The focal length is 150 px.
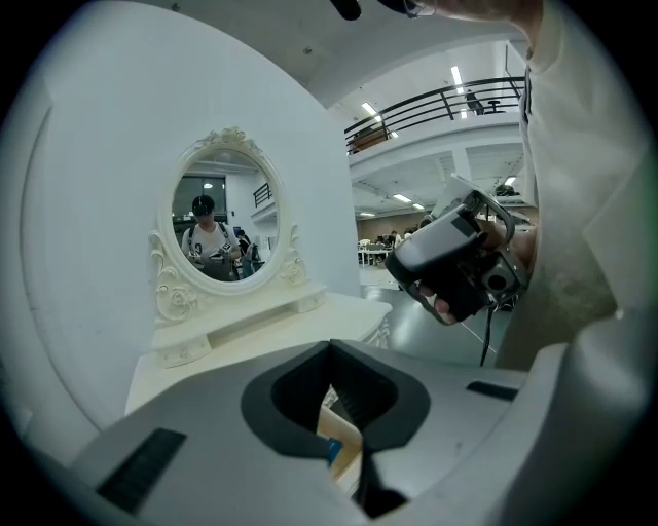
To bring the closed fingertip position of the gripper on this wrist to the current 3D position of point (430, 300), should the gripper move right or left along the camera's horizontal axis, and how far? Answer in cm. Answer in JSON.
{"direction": "right", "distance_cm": 9.7}

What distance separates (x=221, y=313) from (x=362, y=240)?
5267 mm

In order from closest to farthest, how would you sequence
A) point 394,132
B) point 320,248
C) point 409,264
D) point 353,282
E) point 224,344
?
point 409,264 → point 224,344 → point 320,248 → point 353,282 → point 394,132

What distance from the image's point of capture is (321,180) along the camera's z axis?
909mm

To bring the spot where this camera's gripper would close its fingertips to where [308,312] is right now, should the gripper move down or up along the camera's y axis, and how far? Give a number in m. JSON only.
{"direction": "down", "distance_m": 0.169}

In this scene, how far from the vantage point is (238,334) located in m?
0.53

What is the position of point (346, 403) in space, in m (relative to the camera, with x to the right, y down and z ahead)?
(0.014, 0.096, 0.085)

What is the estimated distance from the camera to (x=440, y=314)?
0.14 meters

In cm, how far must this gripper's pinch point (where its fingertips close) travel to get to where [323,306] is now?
65.6

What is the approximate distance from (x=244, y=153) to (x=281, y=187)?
9.19 inches

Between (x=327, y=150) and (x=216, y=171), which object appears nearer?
(x=216, y=171)

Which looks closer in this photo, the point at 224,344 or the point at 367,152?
the point at 224,344

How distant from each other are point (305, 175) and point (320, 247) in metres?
0.43

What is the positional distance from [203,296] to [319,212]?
730mm

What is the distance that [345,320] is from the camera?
60.0cm

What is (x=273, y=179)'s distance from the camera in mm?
660

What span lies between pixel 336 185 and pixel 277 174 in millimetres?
493

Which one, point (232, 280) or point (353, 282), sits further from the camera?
point (353, 282)

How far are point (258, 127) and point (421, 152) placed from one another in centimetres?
256.1

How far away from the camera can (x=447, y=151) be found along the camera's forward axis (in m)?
1.69

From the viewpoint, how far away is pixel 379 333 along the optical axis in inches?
23.29

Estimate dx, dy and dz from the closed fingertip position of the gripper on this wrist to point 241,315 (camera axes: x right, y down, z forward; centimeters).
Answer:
(-31.2, 13.0, 38.4)

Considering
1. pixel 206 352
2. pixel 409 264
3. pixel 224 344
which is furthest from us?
pixel 224 344

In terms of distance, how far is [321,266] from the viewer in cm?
91.6

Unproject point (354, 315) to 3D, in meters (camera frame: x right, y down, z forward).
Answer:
(0.112, 0.216, 0.623)

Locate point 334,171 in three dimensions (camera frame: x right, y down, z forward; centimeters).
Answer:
(5.3, -66.5, 100.9)

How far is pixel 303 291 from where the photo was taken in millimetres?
730
